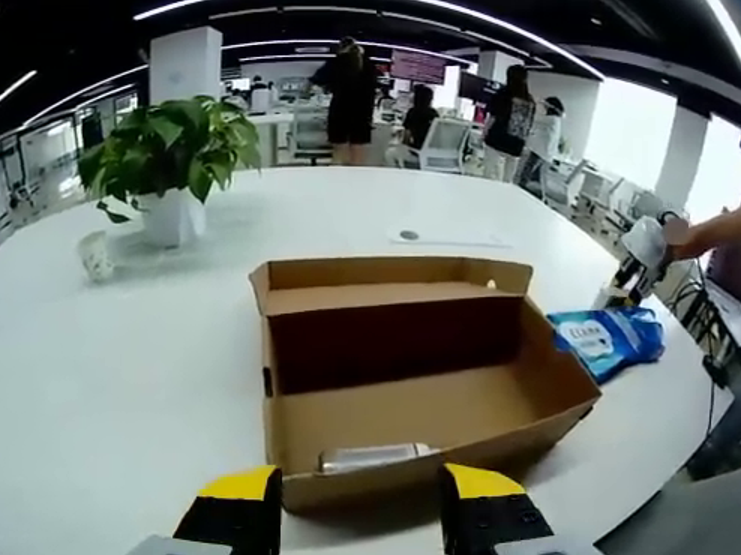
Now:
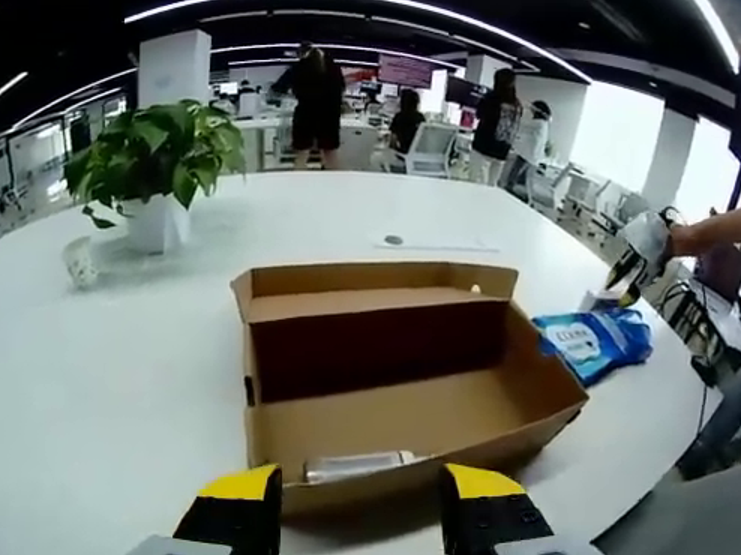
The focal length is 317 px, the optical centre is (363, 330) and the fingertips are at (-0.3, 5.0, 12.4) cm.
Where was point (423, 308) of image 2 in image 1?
[439, 302]
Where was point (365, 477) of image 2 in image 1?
[379, 469]
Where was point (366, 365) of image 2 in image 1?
[383, 358]
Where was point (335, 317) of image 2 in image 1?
[352, 310]
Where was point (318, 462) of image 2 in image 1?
[334, 453]
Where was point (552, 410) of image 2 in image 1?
[565, 406]
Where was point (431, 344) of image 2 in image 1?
[447, 338]
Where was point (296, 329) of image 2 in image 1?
[314, 322]
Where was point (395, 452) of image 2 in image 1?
[410, 445]
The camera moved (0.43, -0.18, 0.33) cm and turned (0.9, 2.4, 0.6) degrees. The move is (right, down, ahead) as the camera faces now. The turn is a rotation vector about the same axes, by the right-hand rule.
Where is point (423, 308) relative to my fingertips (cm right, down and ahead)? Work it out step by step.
Same point in image 1: (439, 302)
Lens distortion: small
Without the rotation = (439, 302) rotated by (-0.9, -2.4, -0.6) degrees = (425, 307)
Parallax in x = 425 − 423 = 2 px, too small to triangulate
Depth by eye ≈ 31.6 cm
Right of the camera ≈ 6.1 cm
Down from the camera ≈ -2.3 cm
From the fingertips = (right, down, depth) − fingertips = (6.1, -2.3, 31.6) − (-0.3, 5.0, 12.4) = (6.4, -7.3, 19.2) cm
If I closed now, would that point be between the fingertips? no
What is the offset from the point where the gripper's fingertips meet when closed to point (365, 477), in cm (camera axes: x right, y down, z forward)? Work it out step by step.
Same point in image 1: (379, 469)
Lens distortion: small
Without the rotation = (379, 469) rotated by (-0.9, -2.4, -0.6) degrees = (367, 475)
Parallax in x = 367 − 365 = 2 px, too small to triangulate
Depth by eye ≈ 19.1 cm
Right of the camera ≈ 0.1 cm
Down from the camera ≈ 9.6 cm
From the fingertips = (right, down, depth) − fingertips = (0.1, 9.6, 19.1) − (-0.3, 5.0, 12.4) = (0.4, 4.6, 6.7) cm
If I closed now, would that point be between the fingertips? no
